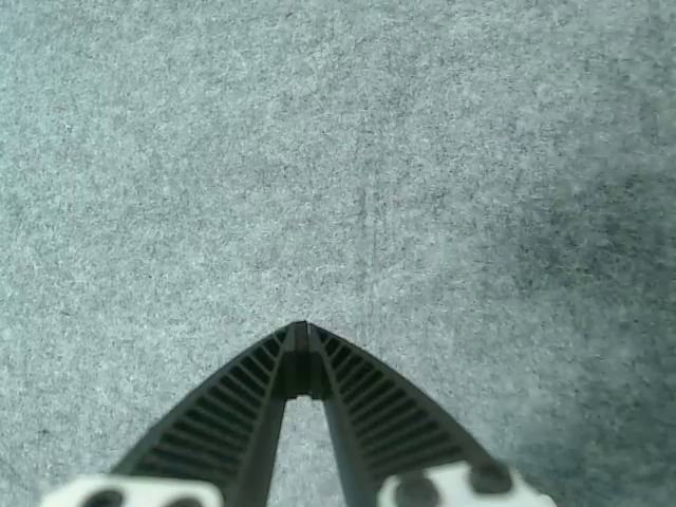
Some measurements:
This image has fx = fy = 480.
depth of the spot at (436,290): 22 cm.
the spot at (101,379) depth estimate: 27 cm.
the spot at (337,91) depth value: 26 cm.
the spot at (502,270) range from camera: 22 cm.
the spot at (447,482) z distance from camera: 8 cm.
distance camera to the spot at (349,444): 9 cm.
the spot at (362,21) depth: 26 cm.
